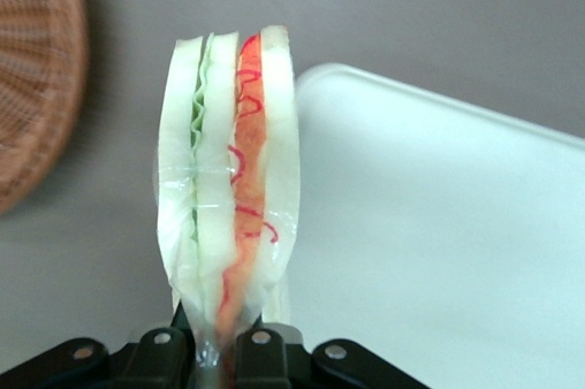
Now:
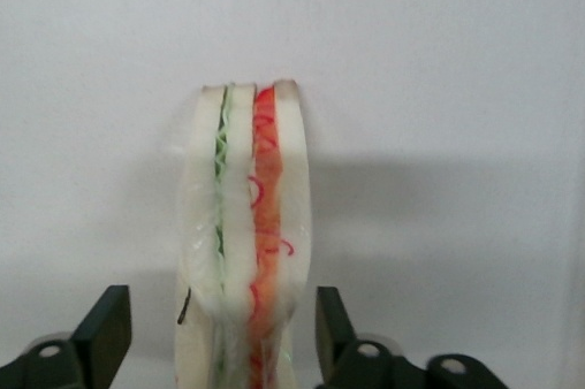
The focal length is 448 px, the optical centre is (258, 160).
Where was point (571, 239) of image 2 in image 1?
out of view
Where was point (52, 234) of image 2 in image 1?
[352, 267]
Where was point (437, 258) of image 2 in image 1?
[578, 354]
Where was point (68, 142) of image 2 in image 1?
[388, 219]
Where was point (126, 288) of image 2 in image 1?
on the gripper
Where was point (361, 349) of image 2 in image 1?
on the gripper
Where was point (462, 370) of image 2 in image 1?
on the gripper
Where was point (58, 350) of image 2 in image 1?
on the gripper
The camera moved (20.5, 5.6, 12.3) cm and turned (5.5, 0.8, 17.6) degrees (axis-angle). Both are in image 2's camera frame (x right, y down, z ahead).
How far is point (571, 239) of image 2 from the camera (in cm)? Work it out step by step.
Same point in image 1: out of view, so can't triangulate
Estimated depth ~ 23.3 cm
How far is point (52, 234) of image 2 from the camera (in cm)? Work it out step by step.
Same point in image 1: (352, 267)
Lens distortion: small
With the camera's turn undone = (352, 267) rotated by (-5.5, -0.8, -17.6) degrees = (383, 279)
Shift in x = 383 - 52 = 331 px
Pixels from centre = 383 - 258 = 125 px
Depth = (focal length * move right - pixels from centre * move ahead) / shift = (448 * 20.5 - 125 * 12.3) / 331 = (9184 - 1537.5) / 331 = 7646.5 / 331 = 23.1 cm
